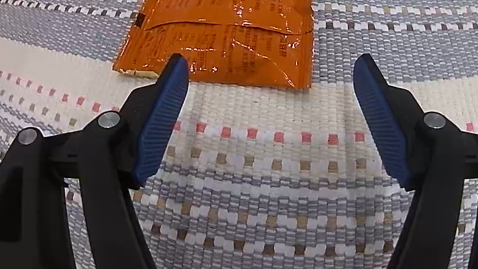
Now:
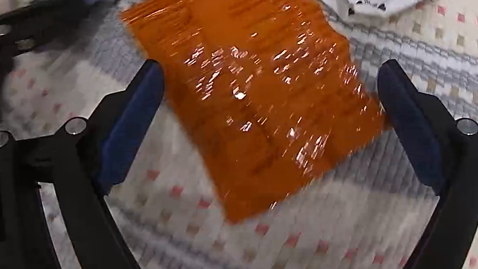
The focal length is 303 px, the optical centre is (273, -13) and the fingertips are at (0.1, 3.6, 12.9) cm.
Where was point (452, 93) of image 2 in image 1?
[327, 8]
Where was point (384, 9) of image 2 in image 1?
out of view
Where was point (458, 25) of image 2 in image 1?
out of view
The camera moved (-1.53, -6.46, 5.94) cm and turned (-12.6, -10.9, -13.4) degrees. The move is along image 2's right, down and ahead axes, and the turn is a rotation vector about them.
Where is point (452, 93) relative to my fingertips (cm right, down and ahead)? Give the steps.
Match in image 1: (327, 8)
Lens distortion: too large to triangulate
Depth by eye ≈ 11.7 cm
Right of the camera ≈ 8.4 cm
Down from the camera ≈ 5.0 cm
Offset = (right, down, depth) - fingertips = (8.4, 5.0, 11.7) - (0.1, 3.6, 12.9) = (8.3, 1.4, -1.2) cm
Between the fingers? no
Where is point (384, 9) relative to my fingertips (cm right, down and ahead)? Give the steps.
Match in image 1: out of view, so can't triangulate
Depth by eye ≈ 11.6 cm
Right of the camera ≈ 4.5 cm
Down from the camera ≈ 0.9 cm
Offset = (right, down, depth) - fingertips = (4.5, 0.9, 11.6) - (0.1, 3.6, 12.9) = (4.4, -2.7, -1.3) cm
Between the fingers? no
